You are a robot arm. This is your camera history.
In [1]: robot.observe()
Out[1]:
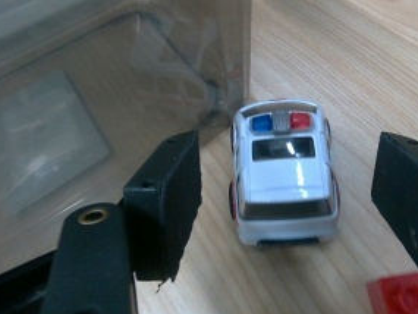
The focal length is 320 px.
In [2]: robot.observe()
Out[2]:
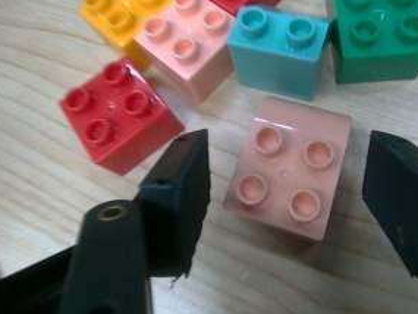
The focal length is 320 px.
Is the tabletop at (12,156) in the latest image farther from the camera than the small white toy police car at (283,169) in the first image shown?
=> Yes
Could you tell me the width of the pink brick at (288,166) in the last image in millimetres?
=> 28 millimeters
